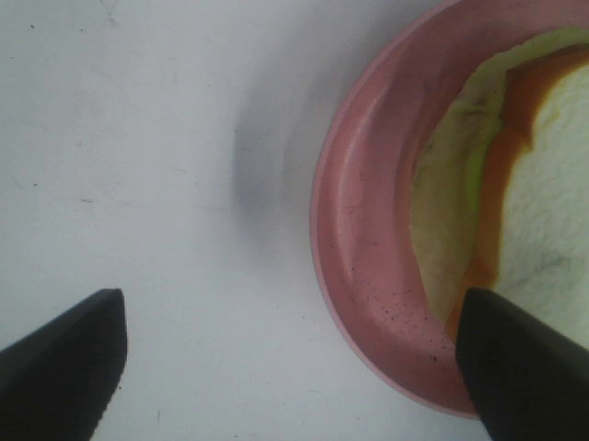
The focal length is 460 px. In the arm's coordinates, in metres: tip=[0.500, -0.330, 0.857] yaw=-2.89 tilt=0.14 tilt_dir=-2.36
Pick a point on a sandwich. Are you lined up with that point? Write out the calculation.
Sandwich: pixel (552, 165)
Where the gripper would land: (263, 205)
Offset right in the picture: about 0.107 m
Offset up in the picture: about 0.028 m
Picture right, in the arm's axes = (cos(yaw), sin(yaw)) = (cos(-2.89), sin(-2.89)) = (-0.969, -0.249)
Picture up, in the arm's axes = (-sin(yaw), cos(yaw)) = (0.249, -0.969)
Move = offset right * picture right + offset up * picture up = 0.107 * (-0.969, -0.249) + 0.028 * (0.249, -0.969) = (-0.097, -0.054) m
Goal = tip + move = (0.500, -0.330) + (-0.097, -0.054) = (0.403, -0.384) m
Distance to move = sqrt((-0.097)^2 + (-0.054)^2) = 0.111 m
Lined up (within 0.02 m)? 0.111 >= 0.02, so no
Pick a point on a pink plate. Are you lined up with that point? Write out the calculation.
Pink plate: pixel (363, 230)
Where the gripper would land: (263, 205)
Offset right in the picture: about 0.048 m
Offset up in the picture: about -0.011 m
Picture right, in the arm's axes = (cos(yaw), sin(yaw)) = (cos(-2.89), sin(-2.89)) = (-0.969, -0.249)
Picture up, in the arm's axes = (-sin(yaw), cos(yaw)) = (0.249, -0.969)
Move = offset right * picture right + offset up * picture up = 0.048 * (-0.969, -0.249) + (-0.011) * (0.249, -0.969) = (-0.049, -0.001) m
Goal = tip + move = (0.500, -0.330) + (-0.049, -0.001) = (0.451, -0.331) m
Distance to move = sqrt((-0.049)^2 + (-0.001)^2) = 0.049 m
Lined up (within 0.02 m)? 0.049 >= 0.02, so no
